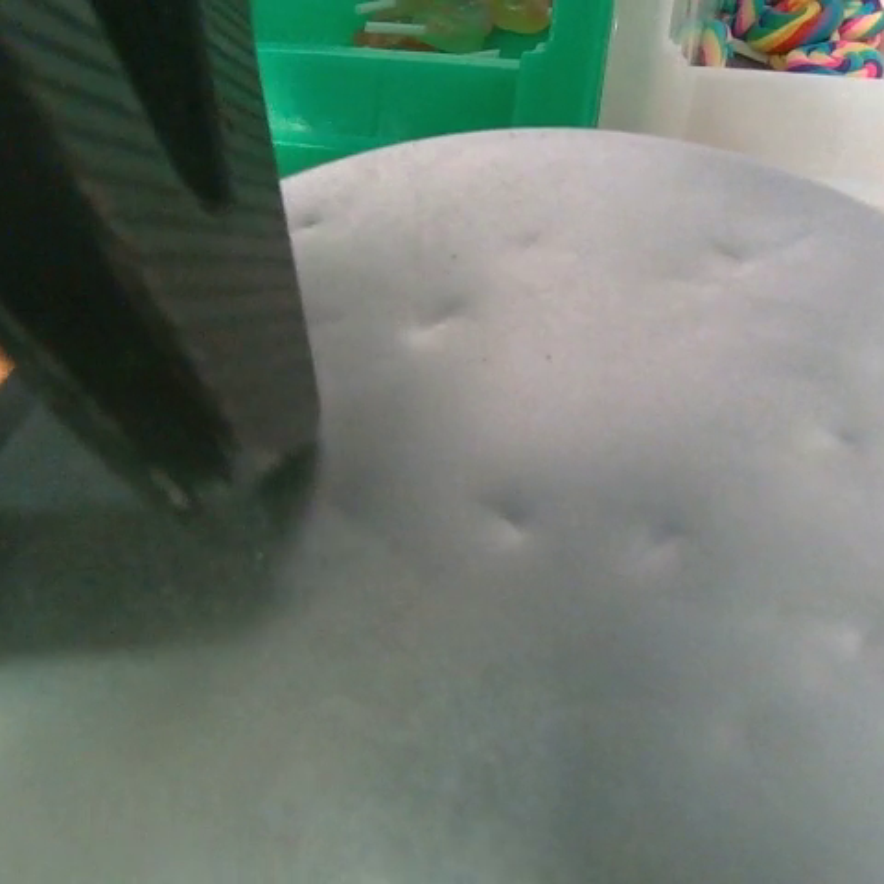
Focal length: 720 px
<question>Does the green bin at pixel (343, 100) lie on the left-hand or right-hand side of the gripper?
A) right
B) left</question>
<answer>B) left</answer>
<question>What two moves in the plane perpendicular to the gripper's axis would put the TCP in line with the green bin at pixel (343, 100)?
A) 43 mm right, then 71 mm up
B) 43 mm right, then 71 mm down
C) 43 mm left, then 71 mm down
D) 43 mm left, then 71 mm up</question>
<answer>D) 43 mm left, then 71 mm up</answer>
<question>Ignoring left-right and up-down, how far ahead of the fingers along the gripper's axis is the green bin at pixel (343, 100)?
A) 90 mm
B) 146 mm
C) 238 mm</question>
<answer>A) 90 mm</answer>
